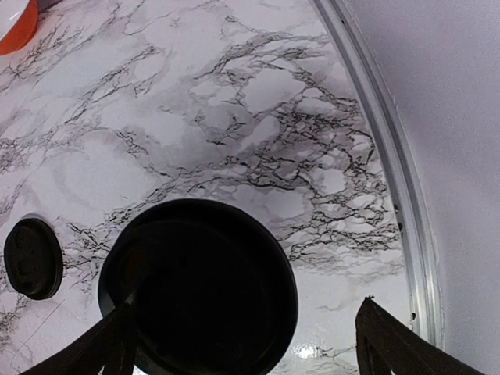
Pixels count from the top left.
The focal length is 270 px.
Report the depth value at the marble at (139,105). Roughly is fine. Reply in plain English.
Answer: It's about 9 inches away.
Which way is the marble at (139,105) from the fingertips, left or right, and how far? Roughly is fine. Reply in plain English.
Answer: Roughly 4 inches to the left.
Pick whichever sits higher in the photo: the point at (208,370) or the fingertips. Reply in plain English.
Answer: The fingertips are higher in the photo.
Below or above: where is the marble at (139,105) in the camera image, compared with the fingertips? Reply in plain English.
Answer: In the camera image, the marble at (139,105) is above the fingertips.
